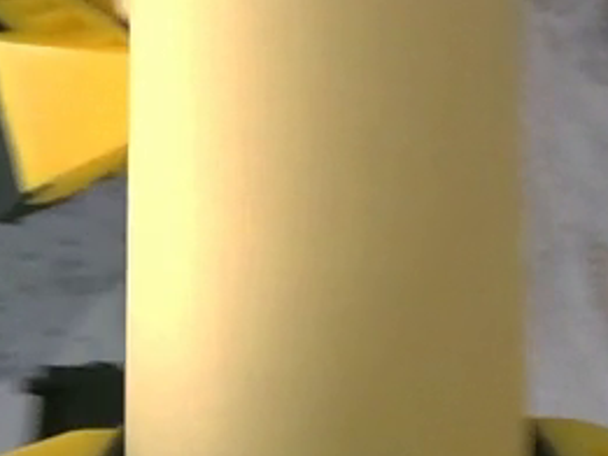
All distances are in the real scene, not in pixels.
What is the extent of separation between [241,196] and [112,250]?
0.78 m

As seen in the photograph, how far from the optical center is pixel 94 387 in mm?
513

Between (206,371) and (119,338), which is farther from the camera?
(119,338)

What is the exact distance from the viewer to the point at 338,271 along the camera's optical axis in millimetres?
74

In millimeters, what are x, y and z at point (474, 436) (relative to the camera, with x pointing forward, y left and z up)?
(78, -14, -17)

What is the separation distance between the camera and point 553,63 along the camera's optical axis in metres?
0.56

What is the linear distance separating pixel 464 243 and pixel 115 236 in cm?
77.2

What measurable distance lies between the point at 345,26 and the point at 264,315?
2.4 cm

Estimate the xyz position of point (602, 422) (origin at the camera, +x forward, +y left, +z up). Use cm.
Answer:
(43.3, -13.9, -9.0)

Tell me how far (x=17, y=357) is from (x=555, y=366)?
0.56m

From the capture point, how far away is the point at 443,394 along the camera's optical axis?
0.251 ft

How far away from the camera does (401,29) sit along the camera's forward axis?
74mm

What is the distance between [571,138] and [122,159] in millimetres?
378

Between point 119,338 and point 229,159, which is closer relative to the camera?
point 229,159

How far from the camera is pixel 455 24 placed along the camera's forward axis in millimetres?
76

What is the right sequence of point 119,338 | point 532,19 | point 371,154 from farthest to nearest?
point 119,338, point 532,19, point 371,154

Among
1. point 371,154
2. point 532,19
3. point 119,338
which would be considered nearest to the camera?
point 371,154

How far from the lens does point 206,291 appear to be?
0.08 m

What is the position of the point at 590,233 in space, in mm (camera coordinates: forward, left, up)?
(481, -151, -3)

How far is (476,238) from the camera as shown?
0.256 feet

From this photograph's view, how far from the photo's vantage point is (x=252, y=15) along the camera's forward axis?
0.07 metres

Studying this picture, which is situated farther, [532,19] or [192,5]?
[532,19]

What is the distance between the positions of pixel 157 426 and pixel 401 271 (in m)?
0.03
